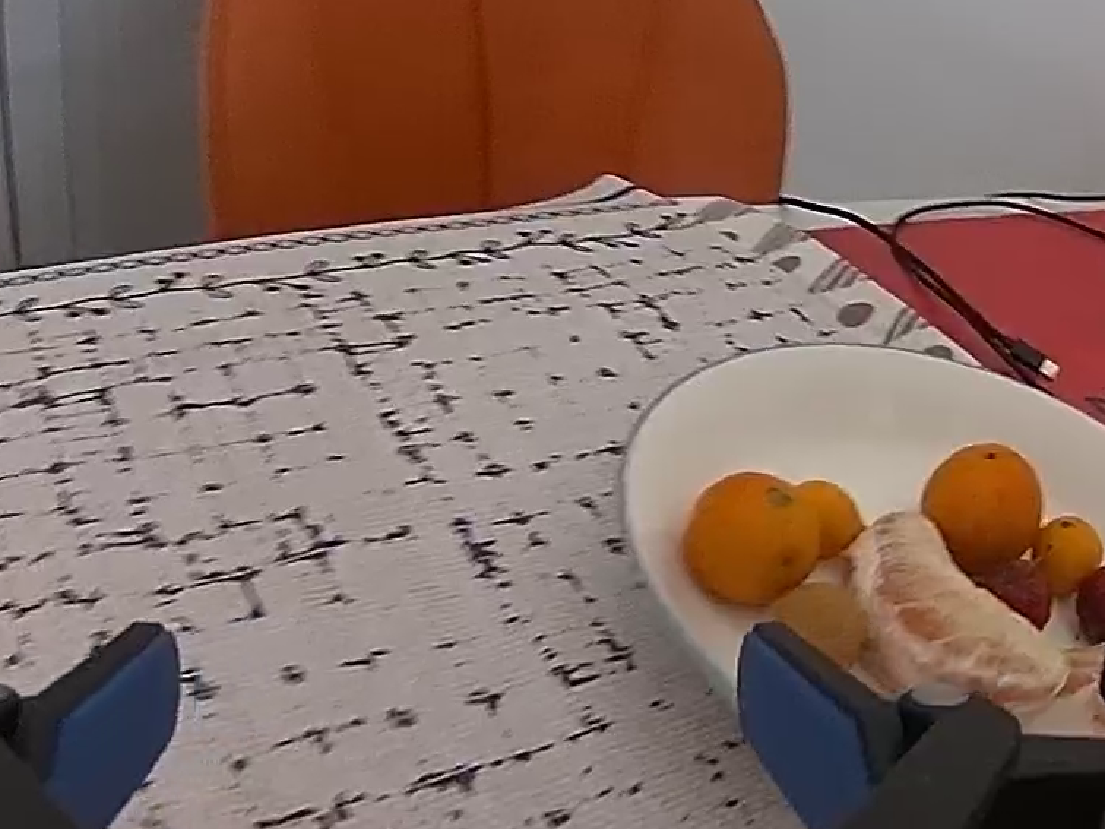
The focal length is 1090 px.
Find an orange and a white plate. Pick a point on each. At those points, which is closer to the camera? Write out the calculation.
Orange: pixel (747, 544), depth ≈ 28.5 cm
White plate: pixel (868, 418), depth ≈ 35.8 cm
Comparison: 28.5 < 35.8
Closer to the camera: orange
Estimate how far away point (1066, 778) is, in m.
0.082
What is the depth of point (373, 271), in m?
0.462
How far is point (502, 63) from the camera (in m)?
0.795
